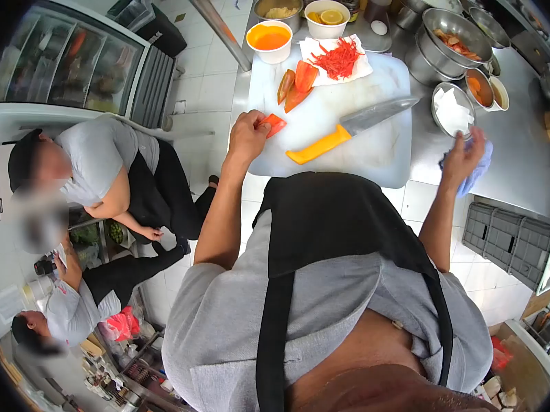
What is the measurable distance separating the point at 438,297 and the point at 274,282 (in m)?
0.176

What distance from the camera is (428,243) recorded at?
13.51 inches

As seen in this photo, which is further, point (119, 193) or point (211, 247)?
point (119, 193)

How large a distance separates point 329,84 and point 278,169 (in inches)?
9.22

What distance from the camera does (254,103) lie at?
0.445 meters

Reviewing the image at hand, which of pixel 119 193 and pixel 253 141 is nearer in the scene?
pixel 253 141

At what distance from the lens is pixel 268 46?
386mm

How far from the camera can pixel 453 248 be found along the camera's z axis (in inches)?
47.55

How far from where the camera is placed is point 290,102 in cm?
43.0

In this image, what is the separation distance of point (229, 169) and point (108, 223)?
1.582 metres

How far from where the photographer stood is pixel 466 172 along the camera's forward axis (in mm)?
270

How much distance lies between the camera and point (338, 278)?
0.183m

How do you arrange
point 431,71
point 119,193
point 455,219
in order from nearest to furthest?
point 431,71, point 119,193, point 455,219

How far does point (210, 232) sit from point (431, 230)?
1.427 ft

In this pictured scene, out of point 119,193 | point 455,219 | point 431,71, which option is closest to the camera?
point 431,71

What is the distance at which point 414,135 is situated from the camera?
0.429 metres

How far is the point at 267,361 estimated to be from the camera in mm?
130

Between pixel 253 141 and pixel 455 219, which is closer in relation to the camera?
pixel 253 141

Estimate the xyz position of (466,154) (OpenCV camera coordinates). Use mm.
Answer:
(354, -99, 262)

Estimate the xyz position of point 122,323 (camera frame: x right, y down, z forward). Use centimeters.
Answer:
(-110.1, 82.4, 102.5)

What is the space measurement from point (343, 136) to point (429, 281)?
13.17 inches

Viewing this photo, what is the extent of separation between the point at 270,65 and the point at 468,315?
59.1 cm

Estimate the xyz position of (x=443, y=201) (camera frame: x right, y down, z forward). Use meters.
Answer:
(0.324, -0.011, 0.310)
